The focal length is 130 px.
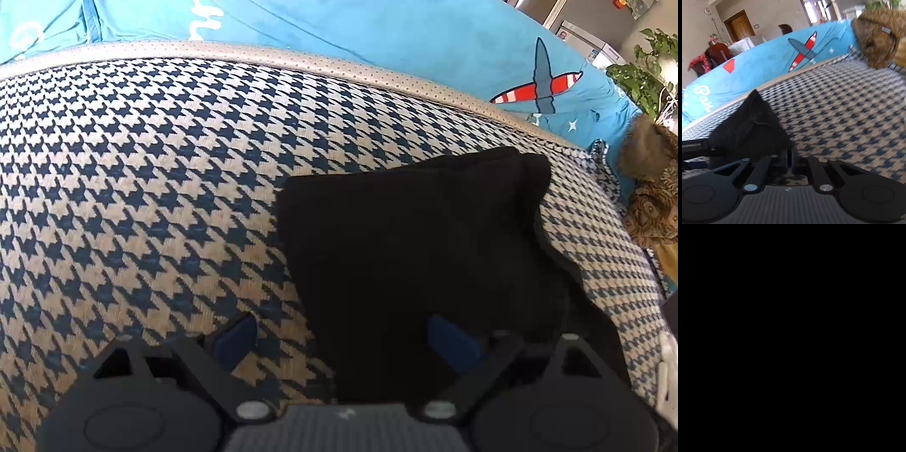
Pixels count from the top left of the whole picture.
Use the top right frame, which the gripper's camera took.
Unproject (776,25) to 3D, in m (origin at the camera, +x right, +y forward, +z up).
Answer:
(-0.485, 3.260, 2.636)

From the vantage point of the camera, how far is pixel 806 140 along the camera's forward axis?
8.55 inches

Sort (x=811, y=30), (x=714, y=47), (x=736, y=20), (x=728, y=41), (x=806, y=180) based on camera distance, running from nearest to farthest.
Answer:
1. (x=806, y=180)
2. (x=811, y=30)
3. (x=714, y=47)
4. (x=728, y=41)
5. (x=736, y=20)

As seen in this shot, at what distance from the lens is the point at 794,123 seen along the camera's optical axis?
0.866ft

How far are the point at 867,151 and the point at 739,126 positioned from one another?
0.800 ft

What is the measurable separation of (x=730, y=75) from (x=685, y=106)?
0.29 meters

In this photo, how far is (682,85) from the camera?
1.34 m

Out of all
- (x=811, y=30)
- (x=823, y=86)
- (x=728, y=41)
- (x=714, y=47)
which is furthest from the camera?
(x=728, y=41)

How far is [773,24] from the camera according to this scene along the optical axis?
10.630 feet

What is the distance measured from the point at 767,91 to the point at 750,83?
107 millimetres

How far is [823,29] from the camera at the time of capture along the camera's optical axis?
0.46 meters

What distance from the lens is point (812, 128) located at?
23.6 centimetres

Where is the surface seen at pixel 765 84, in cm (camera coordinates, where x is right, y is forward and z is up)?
(-11.2, 48.6, 11.0)

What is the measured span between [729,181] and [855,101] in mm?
259

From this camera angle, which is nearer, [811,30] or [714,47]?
[811,30]

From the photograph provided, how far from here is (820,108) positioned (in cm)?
27.1

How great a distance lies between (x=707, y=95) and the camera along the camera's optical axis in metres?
0.47

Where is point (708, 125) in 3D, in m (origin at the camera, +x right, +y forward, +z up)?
(-0.323, 0.406, -0.047)

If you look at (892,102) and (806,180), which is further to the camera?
(892,102)

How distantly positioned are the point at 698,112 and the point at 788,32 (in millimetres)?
2358

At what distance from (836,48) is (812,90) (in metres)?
0.29

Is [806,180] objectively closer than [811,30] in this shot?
Yes

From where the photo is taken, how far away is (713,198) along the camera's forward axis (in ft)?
0.13
